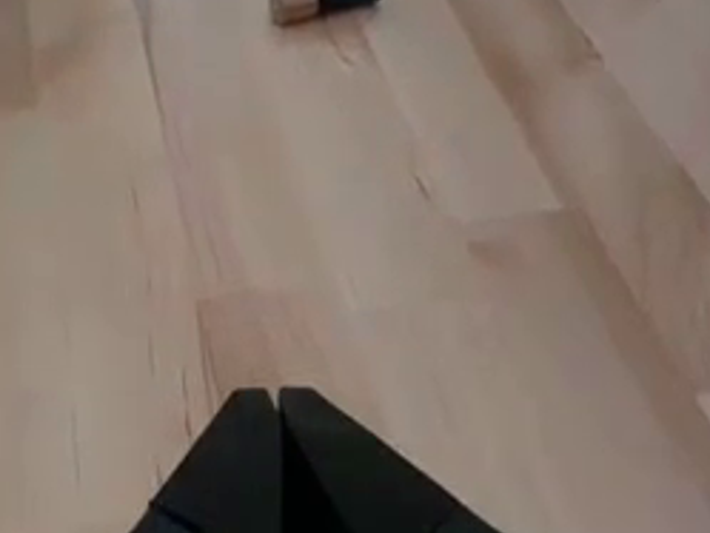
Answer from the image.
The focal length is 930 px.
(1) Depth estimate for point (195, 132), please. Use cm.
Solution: Roughly 34.3 centimeters.
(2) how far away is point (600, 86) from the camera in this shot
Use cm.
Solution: Somewhere near 38.8 centimeters.
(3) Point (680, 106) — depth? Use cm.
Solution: Estimated at 38.5 centimeters.
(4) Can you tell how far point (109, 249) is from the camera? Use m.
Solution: It's about 0.300 meters away.
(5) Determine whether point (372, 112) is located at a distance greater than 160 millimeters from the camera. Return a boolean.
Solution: true
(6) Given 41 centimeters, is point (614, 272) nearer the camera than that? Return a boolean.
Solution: true
